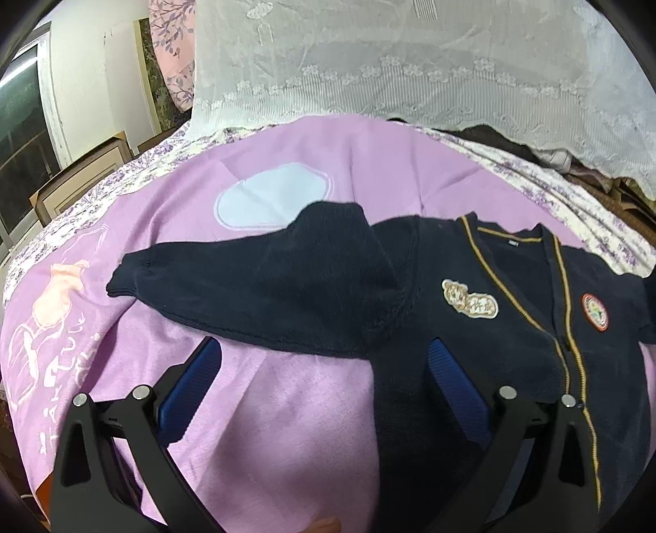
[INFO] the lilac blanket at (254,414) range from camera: 5 in
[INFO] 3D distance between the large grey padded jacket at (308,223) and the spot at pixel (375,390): not in frame
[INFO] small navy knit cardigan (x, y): (472,336)
